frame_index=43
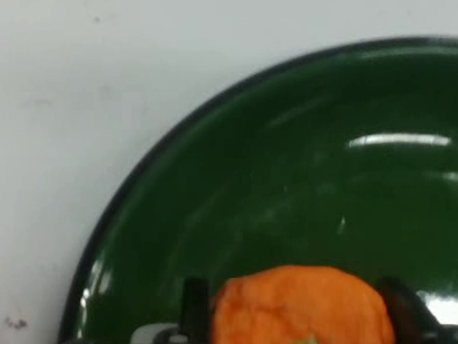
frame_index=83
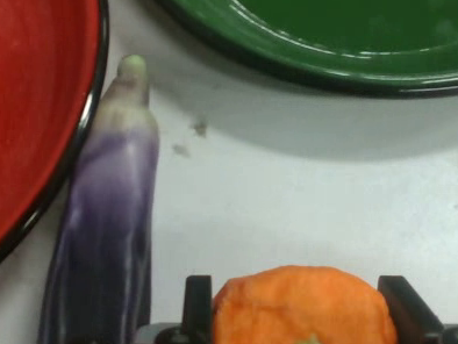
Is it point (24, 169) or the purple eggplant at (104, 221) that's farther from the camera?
Point (24, 169).
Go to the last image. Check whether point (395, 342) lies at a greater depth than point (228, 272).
Nope.
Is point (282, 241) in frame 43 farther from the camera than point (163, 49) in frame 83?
Nope.
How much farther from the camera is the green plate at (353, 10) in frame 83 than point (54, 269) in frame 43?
4.5 cm.
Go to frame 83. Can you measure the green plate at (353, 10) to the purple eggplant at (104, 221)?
Approx. 13.2 cm.
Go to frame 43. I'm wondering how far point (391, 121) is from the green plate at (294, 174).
Approx. 3.7 cm.
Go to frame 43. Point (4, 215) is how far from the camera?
Approx. 24.3 cm.
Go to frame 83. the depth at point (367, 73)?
Approx. 23.5 cm.
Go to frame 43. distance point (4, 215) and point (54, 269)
Approx. 2.8 cm.
